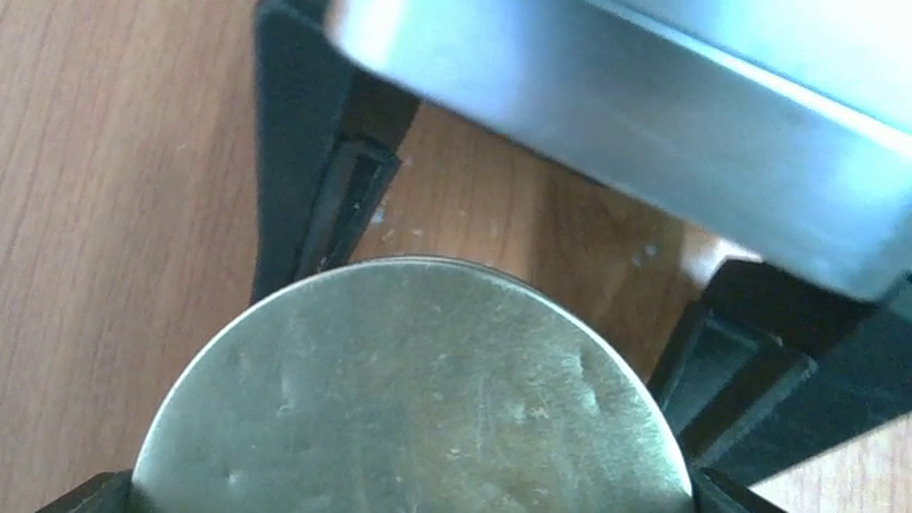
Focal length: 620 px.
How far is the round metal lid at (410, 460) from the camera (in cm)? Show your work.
Actual size ≈ 7.8 cm
Opposite edges: (139, 460), (680, 460)
Size in pixels = 680 - 139 = 541 px
Depth = focal length × actual size / size in pixels = 620 × 7.8 / 541 = 8.9 cm
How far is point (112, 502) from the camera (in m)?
0.087
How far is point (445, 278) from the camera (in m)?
0.092
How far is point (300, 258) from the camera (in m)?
0.123
